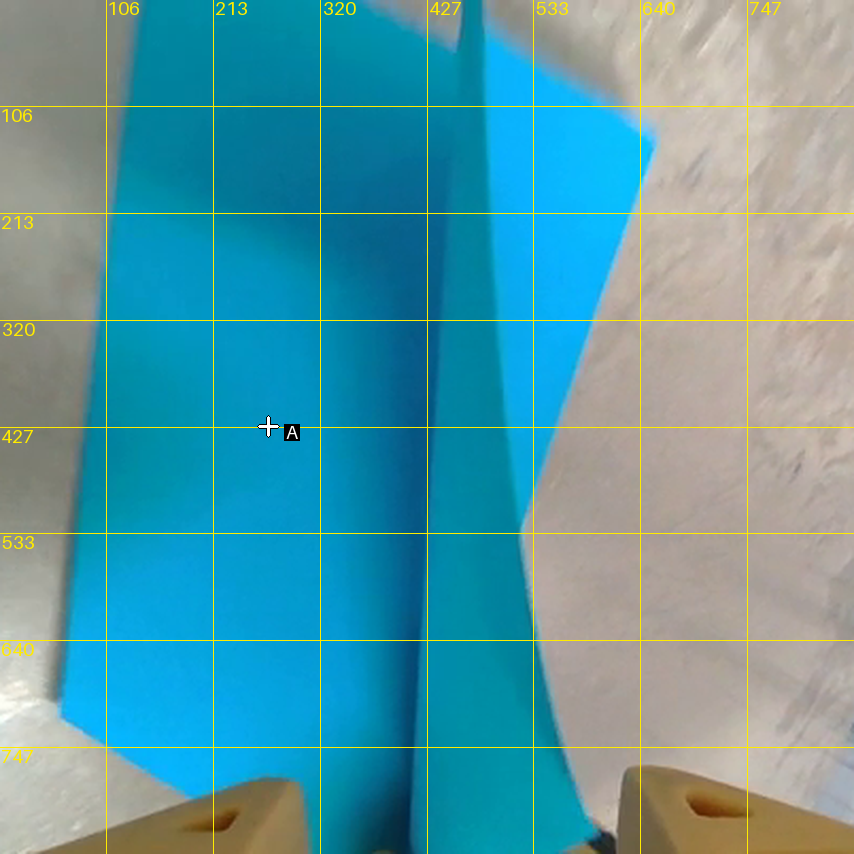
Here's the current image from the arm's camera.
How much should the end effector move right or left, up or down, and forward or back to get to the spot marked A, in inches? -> left by 1.1 inches, then up by 1.1 inches, then forward by 1.8 inches
